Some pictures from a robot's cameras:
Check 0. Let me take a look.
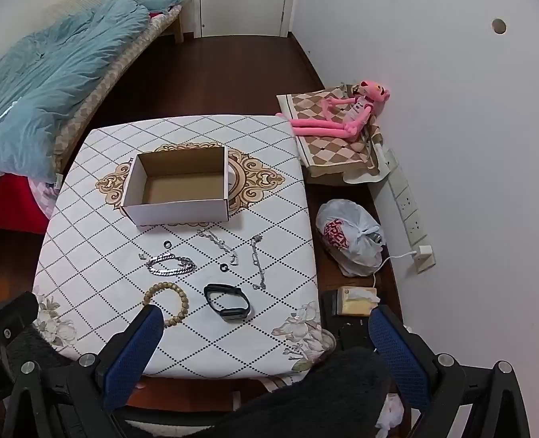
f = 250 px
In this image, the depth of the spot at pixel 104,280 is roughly 0.350 meters.
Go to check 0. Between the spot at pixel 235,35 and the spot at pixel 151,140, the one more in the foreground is the spot at pixel 151,140.
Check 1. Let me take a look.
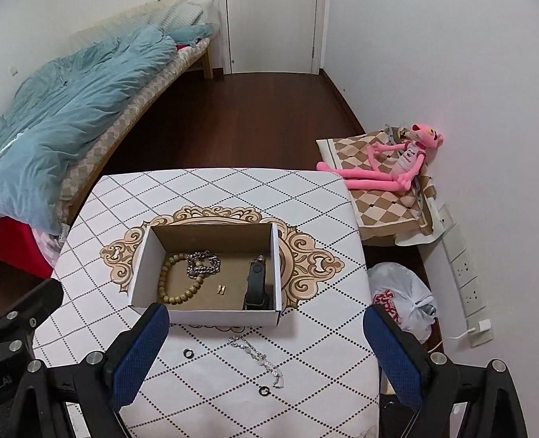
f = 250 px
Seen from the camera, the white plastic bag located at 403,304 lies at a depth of 0.565 meters.
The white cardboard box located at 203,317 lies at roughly 0.260 meters from the camera.
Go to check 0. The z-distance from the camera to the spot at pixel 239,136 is 0.543 meters.
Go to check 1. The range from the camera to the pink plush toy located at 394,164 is 0.767 meters.
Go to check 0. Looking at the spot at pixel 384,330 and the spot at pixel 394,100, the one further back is the spot at pixel 394,100.
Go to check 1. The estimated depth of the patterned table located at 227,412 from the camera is 0.225 meters.
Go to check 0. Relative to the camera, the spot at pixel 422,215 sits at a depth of 0.646 meters.
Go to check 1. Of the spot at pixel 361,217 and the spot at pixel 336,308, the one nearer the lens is the spot at pixel 336,308.
